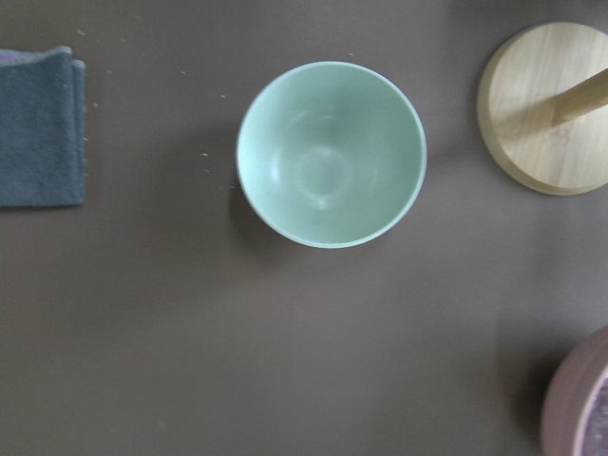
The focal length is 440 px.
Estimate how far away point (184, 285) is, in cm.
35.3
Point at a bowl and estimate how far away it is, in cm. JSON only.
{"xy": [331, 152], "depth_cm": 36.0}
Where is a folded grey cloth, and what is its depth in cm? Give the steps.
Pixel: (38, 128)
Edges: (43, 52), (43, 207)
Span in pixels = 207 - 52 = 155 px
Actual span ≈ 12.3 cm
Distance = focal length · actual span / span in pixels = 440 · 12.3 / 155 = 34.9 cm
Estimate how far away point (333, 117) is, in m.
0.351
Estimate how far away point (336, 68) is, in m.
0.316
